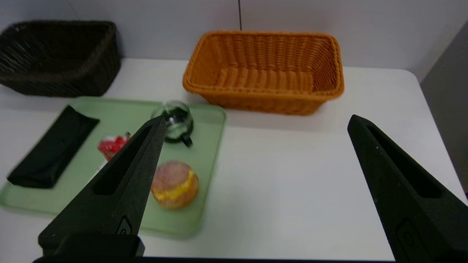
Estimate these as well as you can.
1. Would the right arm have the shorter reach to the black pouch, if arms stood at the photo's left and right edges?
No.
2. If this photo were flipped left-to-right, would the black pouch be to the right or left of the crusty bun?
Right.
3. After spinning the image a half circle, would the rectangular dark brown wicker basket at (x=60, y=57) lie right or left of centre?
Right.
